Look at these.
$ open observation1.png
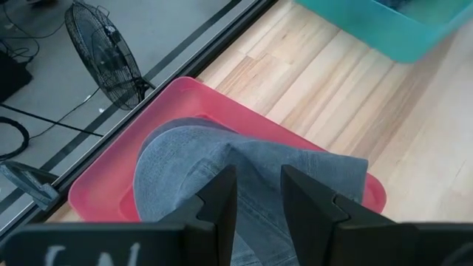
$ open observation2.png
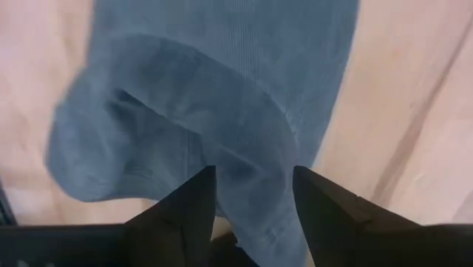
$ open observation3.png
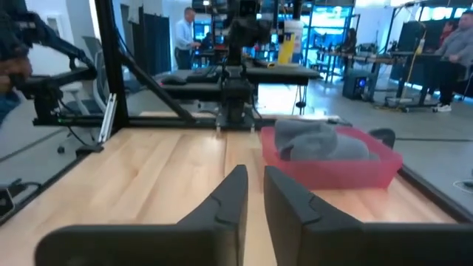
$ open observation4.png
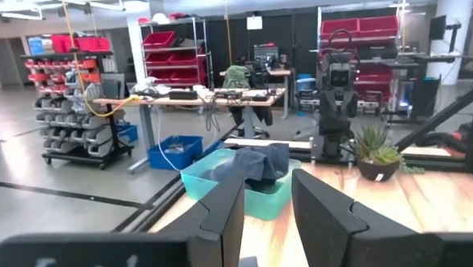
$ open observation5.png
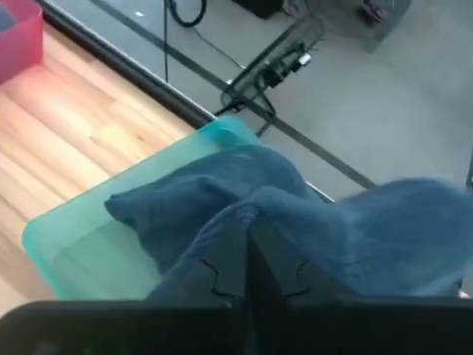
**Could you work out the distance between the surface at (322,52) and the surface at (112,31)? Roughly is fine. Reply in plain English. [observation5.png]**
It comes to 138 cm.

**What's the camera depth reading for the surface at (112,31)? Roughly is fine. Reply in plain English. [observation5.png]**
174 cm or so.

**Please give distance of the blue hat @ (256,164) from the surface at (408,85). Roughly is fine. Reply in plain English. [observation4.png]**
Best guess: 372 cm.

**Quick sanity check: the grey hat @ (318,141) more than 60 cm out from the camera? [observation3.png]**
no

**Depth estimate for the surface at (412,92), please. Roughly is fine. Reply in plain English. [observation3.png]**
Roughly 401 cm from the viewpoint.

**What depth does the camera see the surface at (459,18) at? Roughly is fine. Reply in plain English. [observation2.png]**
11 cm or so.

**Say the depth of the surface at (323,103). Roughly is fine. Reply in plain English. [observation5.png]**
Depth: 194 cm.

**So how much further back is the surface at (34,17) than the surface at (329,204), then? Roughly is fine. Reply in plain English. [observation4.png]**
Just about 532 cm.

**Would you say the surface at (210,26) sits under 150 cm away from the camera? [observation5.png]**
no

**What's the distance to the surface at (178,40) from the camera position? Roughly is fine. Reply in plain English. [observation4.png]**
Roughly 494 cm from the viewpoint.

